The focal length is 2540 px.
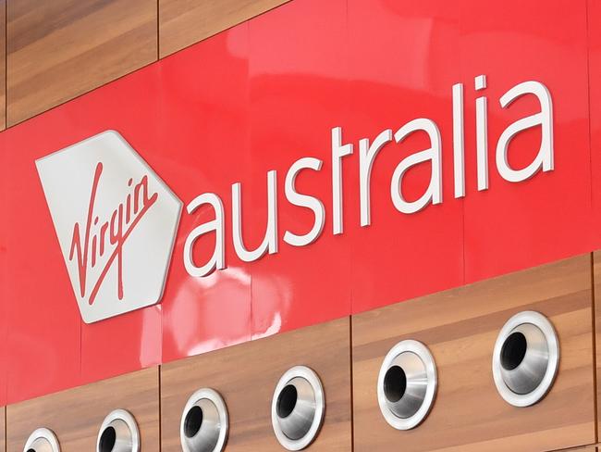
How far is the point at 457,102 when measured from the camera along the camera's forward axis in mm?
10046

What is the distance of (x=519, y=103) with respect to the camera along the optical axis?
966 cm

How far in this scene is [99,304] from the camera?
12813 millimetres

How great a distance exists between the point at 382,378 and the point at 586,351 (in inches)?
56.6

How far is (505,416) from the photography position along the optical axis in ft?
30.7

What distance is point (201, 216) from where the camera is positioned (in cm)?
1199

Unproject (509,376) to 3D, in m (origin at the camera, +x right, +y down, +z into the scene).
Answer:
(0.77, 0.55, 9.35)

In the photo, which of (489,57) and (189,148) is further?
(189,148)

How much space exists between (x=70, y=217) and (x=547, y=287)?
4.51 metres

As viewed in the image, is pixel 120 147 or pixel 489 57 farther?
pixel 120 147

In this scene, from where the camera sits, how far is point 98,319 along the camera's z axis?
42.0 feet

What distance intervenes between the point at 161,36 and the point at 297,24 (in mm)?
1395

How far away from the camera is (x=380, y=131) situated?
10.6m

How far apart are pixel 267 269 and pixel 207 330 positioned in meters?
0.59

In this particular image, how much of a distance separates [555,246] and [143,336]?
351 cm

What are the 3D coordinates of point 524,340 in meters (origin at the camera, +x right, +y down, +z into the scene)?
(0.83, 0.42, 9.39)

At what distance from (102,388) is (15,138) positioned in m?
2.09

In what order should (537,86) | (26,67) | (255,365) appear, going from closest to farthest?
(537,86) → (255,365) → (26,67)

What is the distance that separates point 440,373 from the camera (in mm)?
9851

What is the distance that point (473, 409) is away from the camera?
956 cm

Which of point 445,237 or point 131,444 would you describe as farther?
point 131,444

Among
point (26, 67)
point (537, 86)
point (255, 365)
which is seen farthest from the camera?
point (26, 67)

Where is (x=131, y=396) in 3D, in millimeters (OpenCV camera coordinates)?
(-816, 825, 12272)
